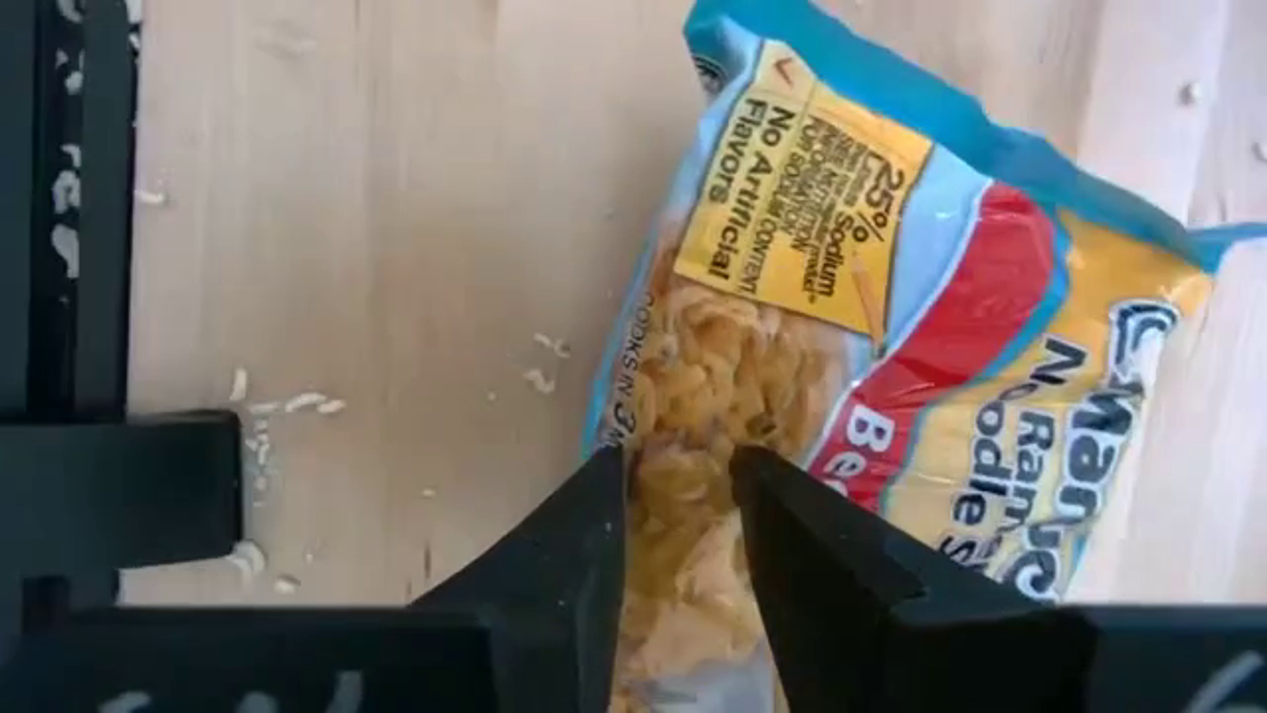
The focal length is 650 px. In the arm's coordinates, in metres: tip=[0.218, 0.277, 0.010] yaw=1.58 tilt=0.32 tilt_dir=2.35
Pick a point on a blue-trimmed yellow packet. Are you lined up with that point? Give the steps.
Blue-trimmed yellow packet: pixel (913, 296)
Where the gripper would land: (690, 468)
Offset right in the picture ≈ 0.030 m
Offset up in the picture ≈ 0.030 m
Picture right, in the arm's axes = (cos(yaw), sin(yaw)) = (cos(1.58), sin(1.58)) = (-0.009, 1.000)
Picture up, in the arm's axes = (-sin(yaw), cos(yaw)) = (-1.000, -0.009)
Move = offset right × picture right + offset up × picture up = 0.030 × (-0.009, 1.000) + 0.030 × (-1.000, -0.009) = (-0.030, 0.030) m
New position = tip + move = (0.218, 0.277) + (-0.030, 0.030) = (0.188, 0.307) m
Length of the move = √((-0.030)² + 0.030²) = 0.042 m
Lined up (within 0.02 m)? 0.042 ≥ 0.02, so no
